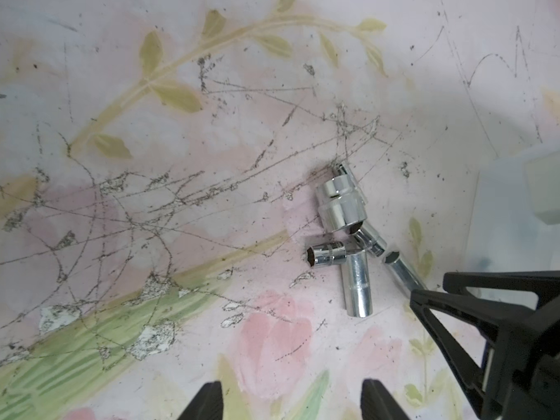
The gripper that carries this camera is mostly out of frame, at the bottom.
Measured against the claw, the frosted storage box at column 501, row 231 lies right.
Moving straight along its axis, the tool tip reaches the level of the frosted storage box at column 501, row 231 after 19cm.
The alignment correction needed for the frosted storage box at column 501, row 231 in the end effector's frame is 22cm to the right and 3cm down.
